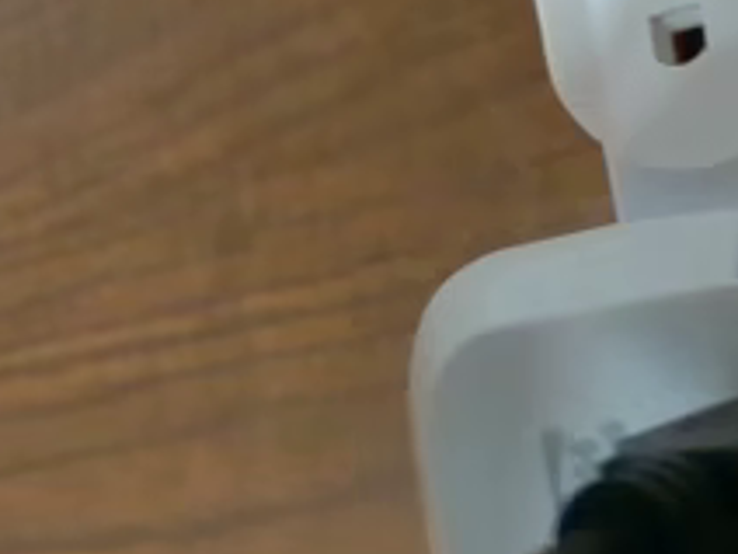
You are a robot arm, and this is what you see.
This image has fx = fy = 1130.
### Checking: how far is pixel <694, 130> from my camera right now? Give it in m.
0.121

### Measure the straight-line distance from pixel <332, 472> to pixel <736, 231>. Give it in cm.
11.2

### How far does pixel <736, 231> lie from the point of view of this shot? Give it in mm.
94

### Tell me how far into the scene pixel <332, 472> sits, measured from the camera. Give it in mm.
193

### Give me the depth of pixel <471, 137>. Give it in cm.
17.2

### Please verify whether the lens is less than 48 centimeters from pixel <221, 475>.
Yes

